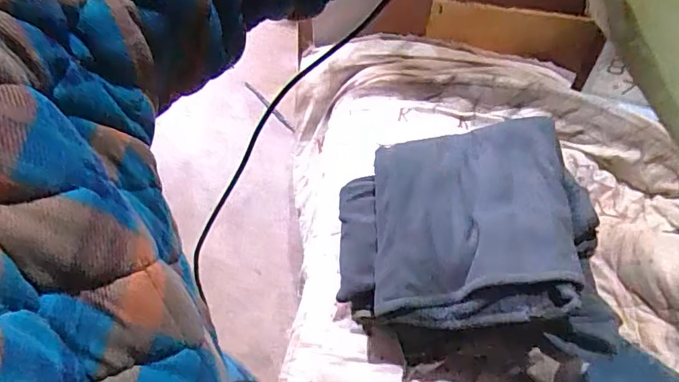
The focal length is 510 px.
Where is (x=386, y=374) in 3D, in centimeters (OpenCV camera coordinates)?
(7.2, 28.0, 78.3)

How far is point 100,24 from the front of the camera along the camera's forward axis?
0.233 meters

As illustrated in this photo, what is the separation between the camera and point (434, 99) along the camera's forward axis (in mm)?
1039

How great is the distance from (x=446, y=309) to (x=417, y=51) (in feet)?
1.966

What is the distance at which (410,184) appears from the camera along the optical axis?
2.526ft

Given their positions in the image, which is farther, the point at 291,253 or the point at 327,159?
the point at 291,253

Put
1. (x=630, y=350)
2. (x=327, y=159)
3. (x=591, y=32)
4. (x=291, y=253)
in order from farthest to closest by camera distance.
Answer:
(x=291, y=253) > (x=327, y=159) > (x=591, y=32) > (x=630, y=350)

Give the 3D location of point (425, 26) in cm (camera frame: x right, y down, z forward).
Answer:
(18.0, -34.6, 107.7)

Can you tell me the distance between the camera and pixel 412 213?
2.438ft

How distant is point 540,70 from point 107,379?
1011 millimetres

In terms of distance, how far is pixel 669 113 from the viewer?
0.819 feet

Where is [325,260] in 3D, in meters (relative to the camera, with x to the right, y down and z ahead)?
(-0.026, 0.127, 0.934)

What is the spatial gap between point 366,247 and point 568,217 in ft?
0.943

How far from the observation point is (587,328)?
0.647 m

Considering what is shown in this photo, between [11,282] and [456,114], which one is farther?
[456,114]

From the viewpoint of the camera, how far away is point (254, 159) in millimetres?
1638

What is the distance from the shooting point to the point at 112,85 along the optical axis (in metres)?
0.244

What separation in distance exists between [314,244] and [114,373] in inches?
29.39

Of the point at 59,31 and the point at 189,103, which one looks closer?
the point at 59,31

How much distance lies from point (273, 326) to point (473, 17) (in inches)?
34.35

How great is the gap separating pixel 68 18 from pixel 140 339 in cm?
14.0

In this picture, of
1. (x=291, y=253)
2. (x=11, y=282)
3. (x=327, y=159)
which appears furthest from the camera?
(x=291, y=253)

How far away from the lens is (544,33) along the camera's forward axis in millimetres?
1002
